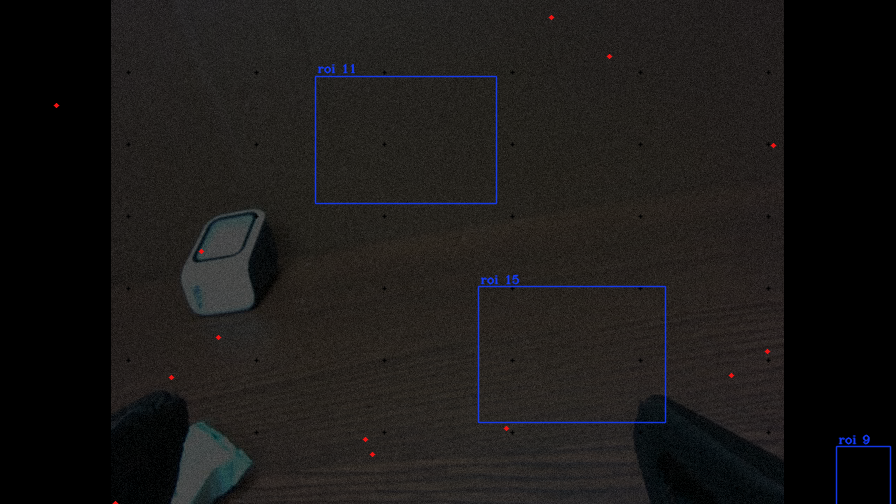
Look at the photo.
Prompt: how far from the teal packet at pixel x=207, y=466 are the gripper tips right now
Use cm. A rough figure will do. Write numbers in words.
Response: twenty-seven centimetres

